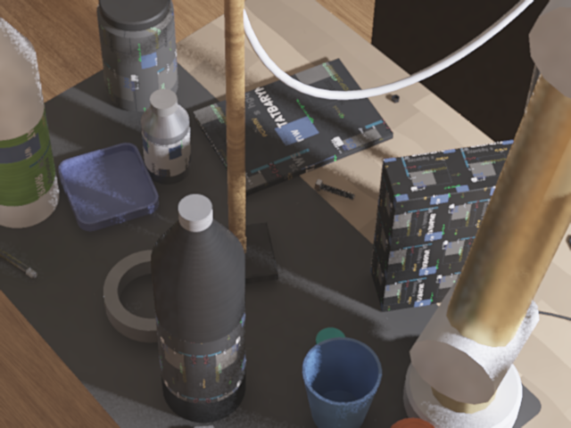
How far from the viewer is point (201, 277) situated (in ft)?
4.438

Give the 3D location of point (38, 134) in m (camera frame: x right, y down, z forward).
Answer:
(-0.265, -0.086, 1.598)

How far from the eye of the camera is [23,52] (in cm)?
151.9

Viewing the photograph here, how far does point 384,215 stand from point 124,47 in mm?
385

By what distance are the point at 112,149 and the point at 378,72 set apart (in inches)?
13.70

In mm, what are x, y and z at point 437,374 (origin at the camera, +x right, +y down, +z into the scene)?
(149, 157, 1456)

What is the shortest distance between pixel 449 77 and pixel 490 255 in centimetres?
86.5

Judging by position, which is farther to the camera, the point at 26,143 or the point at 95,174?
the point at 95,174

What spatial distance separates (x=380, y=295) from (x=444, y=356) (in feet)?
0.704

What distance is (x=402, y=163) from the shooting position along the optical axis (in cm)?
150.5

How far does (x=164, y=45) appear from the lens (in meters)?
1.726

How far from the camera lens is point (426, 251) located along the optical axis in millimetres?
1556

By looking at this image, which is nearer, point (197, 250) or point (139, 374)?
point (197, 250)

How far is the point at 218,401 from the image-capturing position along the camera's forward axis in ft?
4.979

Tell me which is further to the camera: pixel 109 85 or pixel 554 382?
pixel 109 85

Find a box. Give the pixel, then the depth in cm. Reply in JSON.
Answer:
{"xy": [430, 220], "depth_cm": 151.2}

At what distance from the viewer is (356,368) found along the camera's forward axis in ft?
5.038

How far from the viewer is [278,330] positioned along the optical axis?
1617 mm

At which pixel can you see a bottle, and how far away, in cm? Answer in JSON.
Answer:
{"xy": [200, 314], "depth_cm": 138.3}
